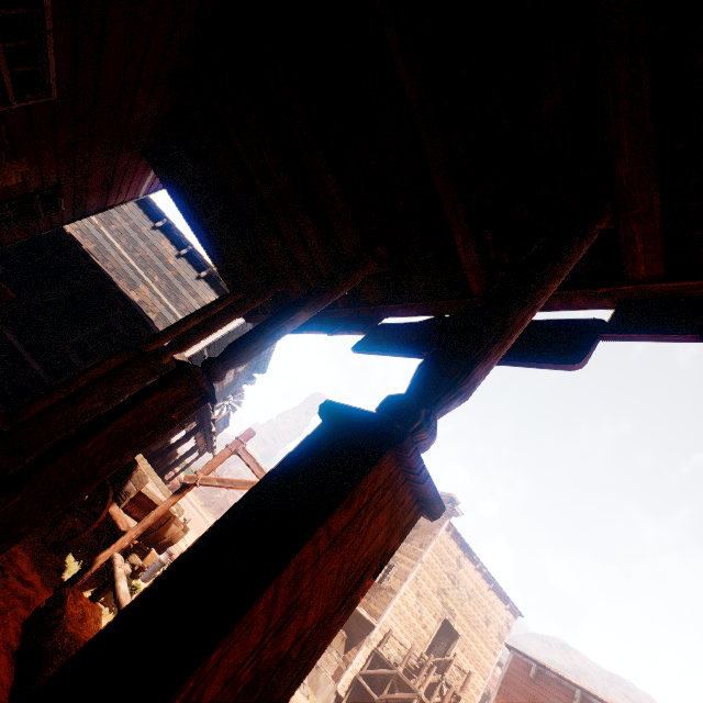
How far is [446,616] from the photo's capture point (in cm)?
2042

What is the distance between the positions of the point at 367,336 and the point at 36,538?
6.04 meters

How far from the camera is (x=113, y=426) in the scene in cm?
221

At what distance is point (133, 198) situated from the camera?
809 centimetres

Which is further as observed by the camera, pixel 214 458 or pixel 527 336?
pixel 214 458

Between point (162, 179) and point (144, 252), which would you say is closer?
point (162, 179)

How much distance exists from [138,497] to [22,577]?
1914 mm

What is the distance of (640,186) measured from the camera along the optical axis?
1.87 meters

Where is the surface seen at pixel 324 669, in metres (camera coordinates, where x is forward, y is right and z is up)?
(17.48, -1.34, -15.82)

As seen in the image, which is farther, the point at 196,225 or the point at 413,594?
the point at 413,594

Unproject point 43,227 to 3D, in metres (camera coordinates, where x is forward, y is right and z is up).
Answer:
(6.99, -6.13, 2.46)

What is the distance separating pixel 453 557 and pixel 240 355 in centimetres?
2386

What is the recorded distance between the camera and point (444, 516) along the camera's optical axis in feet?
74.2

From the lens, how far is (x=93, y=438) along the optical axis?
7.07 ft

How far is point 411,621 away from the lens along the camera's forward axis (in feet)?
64.2

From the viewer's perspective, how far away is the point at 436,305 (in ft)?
10.8

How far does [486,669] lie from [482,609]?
10.1ft

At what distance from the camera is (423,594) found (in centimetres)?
2025

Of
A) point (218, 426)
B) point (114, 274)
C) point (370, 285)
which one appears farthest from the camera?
point (218, 426)

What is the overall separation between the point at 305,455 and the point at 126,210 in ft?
53.2

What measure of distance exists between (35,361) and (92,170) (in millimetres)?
7211

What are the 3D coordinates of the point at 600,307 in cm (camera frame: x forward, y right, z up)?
(233, 165, 29)

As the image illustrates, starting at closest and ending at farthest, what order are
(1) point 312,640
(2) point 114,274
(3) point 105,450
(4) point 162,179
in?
(1) point 312,640, (3) point 105,450, (4) point 162,179, (2) point 114,274
